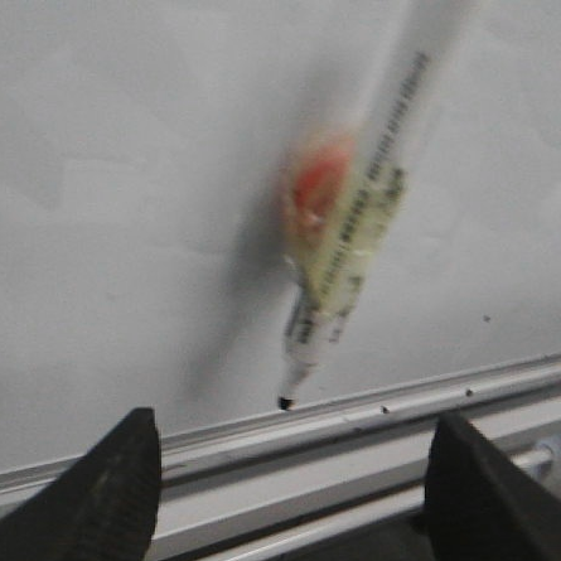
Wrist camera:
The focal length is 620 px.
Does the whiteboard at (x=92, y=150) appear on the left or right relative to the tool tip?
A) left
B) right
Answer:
A
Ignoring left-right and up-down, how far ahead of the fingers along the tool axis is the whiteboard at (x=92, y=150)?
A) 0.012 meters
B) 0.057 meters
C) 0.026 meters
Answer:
B
